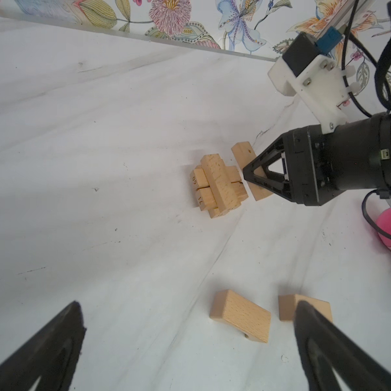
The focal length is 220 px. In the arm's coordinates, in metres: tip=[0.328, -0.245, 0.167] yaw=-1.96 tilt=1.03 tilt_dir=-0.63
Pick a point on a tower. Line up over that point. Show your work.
Tower: at (219, 184)
Going straight down, the gripper lands at: (128, 321)
Offset right in the picture ≈ 0.091 m
Offset up in the picture ≈ 0.143 m
Picture right, in the arm's axes = (cos(yaw), sin(yaw)) = (cos(-1.96), sin(-1.96)) = (-0.379, -0.925)
Picture up, in the arm's axes = (-sin(yaw), cos(yaw)) = (0.925, -0.379)
Move = offset right * picture right + offset up * picture up = 0.091 * (-0.379, -0.925) + 0.143 * (0.925, -0.379) = (0.098, -0.138) m
Target = tip + move = (0.328, -0.245) + (0.098, -0.138) = (0.426, -0.383) m
Distance to move = sqrt(0.098^2 + (-0.138)^2) = 0.169 m
Lined up to begin with (within 0.02 m)? 0.169 >= 0.02, so no
